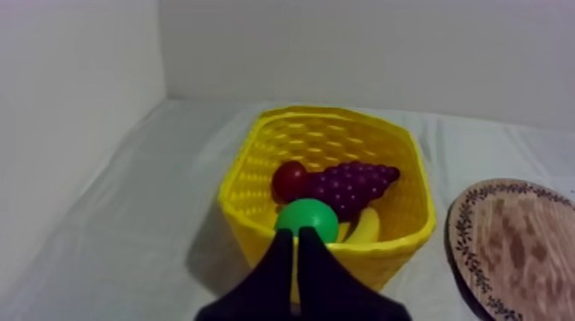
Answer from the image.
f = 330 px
The yellow basket located at (257, 145) — depth in metres?
Answer:
0.371 metres from the camera.
is the camera less than 0.8 metres away from the banana located at (367, 230)
Answer:
Yes.
What's the camera's distance to the point at (462, 236) in metres?
Answer:
The camera is 0.354 metres from the point at (462, 236).
How far is the point at (506, 55) from me, looking through this camera in metres?
Answer:
I'd say 0.543 metres.
Let me check the distance from the yellow basket located at (257, 145) to the banana located at (367, 230). Use metres.
Answer:
The distance is about 0.154 metres.
Estimate the distance from the camera to the small red fruit located at (289, 180). Use metres.
Answer:
Looks like 0.397 metres.
Say the depth of the point at (174, 223). Use metres.
Answer:
Close to 0.384 metres.
Is distance camera to the point at (116, 242) smaller than 0.6 metres?
Answer:
Yes.
